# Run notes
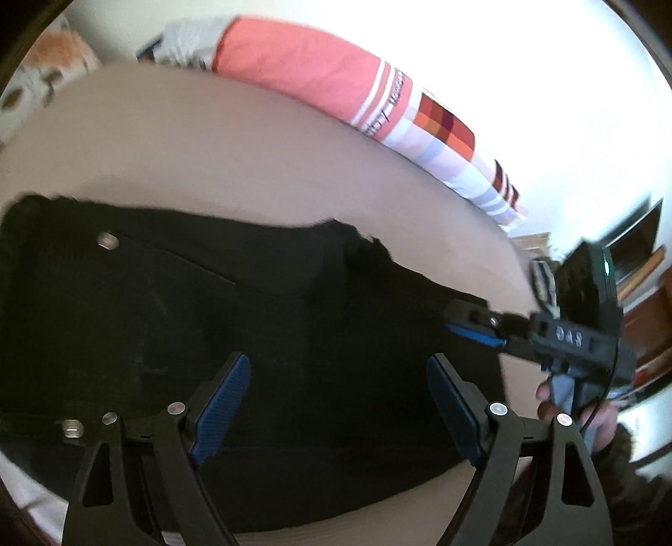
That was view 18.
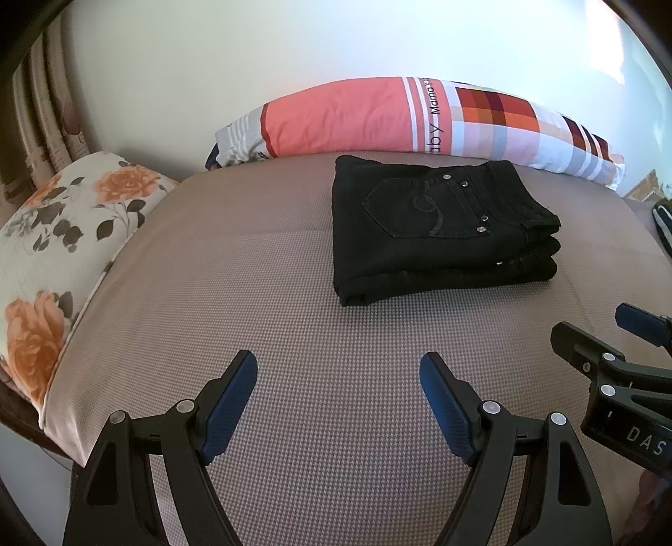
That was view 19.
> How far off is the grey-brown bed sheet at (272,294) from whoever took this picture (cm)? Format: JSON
{"estimate_cm": 25.7}
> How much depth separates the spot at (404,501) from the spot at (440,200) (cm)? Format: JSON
{"estimate_cm": 15.5}
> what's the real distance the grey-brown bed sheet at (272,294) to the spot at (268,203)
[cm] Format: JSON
{"estimate_cm": 18.6}
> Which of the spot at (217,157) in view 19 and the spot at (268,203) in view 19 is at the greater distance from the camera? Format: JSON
{"estimate": "spot at (217,157) in view 19"}
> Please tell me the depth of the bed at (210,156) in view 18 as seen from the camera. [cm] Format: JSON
{"estimate_cm": 23.1}
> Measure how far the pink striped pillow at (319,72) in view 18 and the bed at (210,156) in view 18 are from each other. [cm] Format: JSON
{"estimate_cm": 28.3}
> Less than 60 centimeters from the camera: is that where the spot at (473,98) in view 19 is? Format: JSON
{"estimate": true}
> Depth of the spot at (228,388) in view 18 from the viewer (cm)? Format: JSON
{"estimate_cm": 8.8}
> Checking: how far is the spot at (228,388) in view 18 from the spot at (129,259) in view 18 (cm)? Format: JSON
{"estimate_cm": 11.0}
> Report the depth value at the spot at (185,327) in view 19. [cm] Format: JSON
{"estimate_cm": 24.1}
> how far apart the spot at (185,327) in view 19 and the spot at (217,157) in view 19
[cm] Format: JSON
{"estimate_cm": 47.6}
